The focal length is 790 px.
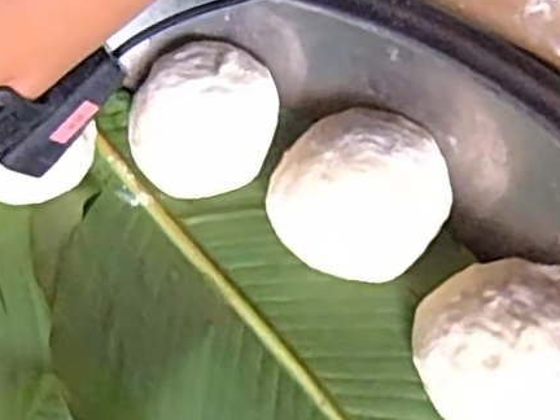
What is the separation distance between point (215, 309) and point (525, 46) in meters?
0.225

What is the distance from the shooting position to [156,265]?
446 mm

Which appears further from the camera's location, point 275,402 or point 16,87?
point 275,402

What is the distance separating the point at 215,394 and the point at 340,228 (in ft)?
0.358

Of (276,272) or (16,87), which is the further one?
(276,272)

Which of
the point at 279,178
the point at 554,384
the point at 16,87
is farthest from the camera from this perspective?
the point at 279,178

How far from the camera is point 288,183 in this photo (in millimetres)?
441

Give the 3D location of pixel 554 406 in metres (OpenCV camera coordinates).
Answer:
(0.129, 0.092, 0.405)

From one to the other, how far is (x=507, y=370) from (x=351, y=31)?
194mm

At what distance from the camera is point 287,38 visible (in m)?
0.467

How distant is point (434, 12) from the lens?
0.445 m

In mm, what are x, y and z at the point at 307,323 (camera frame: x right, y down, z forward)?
(14, 61, 446)

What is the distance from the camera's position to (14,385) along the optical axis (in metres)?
0.413

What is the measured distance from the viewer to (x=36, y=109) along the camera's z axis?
302 millimetres

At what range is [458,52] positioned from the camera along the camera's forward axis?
43.7 cm

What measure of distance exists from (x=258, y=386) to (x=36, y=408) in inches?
4.47

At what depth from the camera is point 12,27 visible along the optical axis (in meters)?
0.265

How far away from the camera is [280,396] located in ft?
1.381

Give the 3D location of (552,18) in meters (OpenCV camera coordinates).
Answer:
(0.154, -0.109, 0.456)

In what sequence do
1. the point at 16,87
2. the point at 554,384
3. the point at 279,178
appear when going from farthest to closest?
the point at 279,178
the point at 554,384
the point at 16,87

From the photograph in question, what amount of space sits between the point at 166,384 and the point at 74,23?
20.0cm

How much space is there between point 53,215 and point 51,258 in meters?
0.025

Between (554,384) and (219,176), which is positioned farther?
(219,176)
